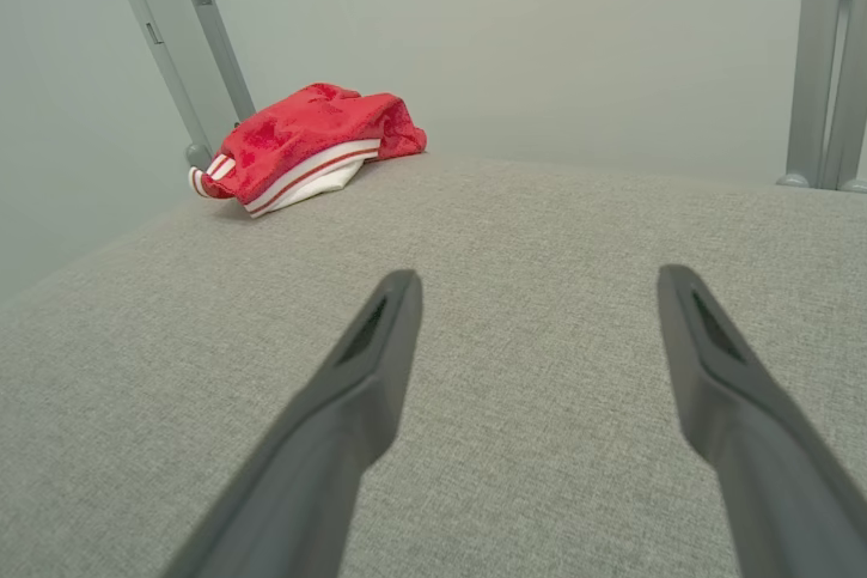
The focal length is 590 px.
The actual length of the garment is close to 20 cm.
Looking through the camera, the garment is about 48 cm away.
